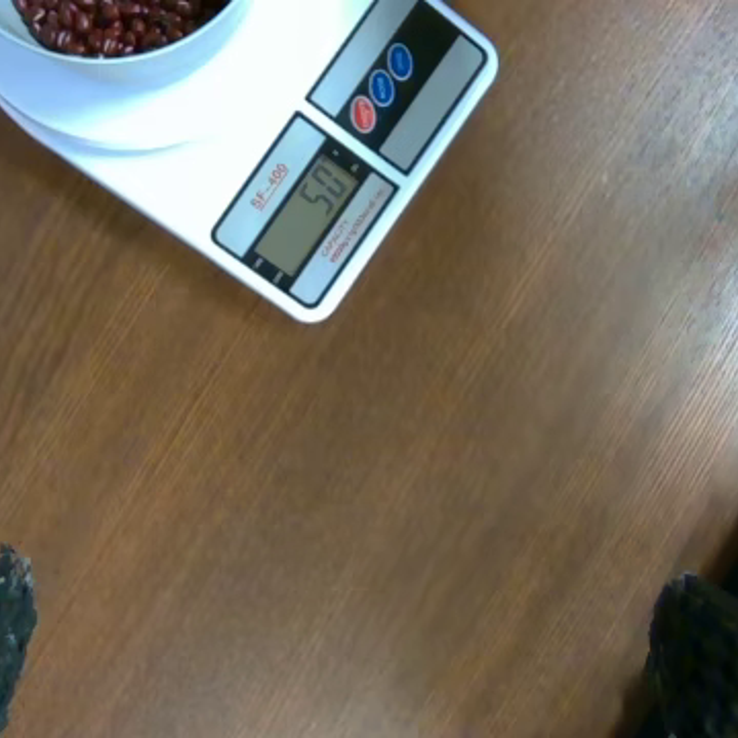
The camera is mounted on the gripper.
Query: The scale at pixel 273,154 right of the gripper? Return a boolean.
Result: false
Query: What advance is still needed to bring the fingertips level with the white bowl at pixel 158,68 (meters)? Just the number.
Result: 0.189
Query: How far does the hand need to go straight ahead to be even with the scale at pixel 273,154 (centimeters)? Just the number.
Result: 22.8
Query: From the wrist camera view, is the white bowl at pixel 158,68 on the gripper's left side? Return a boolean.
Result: true
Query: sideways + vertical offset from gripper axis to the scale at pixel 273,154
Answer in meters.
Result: 0.034 left, 0.029 up
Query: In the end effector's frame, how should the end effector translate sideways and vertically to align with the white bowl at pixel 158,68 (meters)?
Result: 0.069 left, 0.065 up
